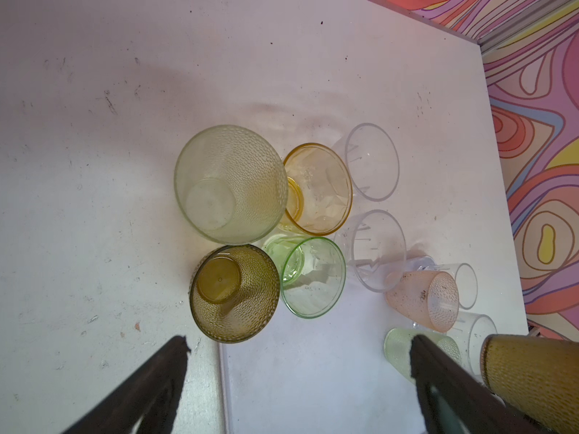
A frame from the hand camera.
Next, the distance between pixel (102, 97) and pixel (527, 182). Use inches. 35.3
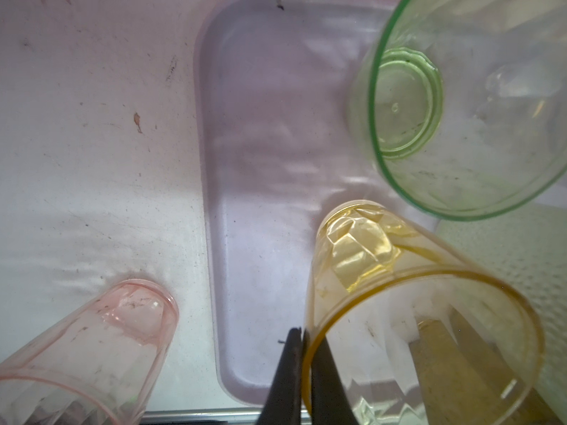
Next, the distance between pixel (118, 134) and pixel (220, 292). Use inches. 4.5
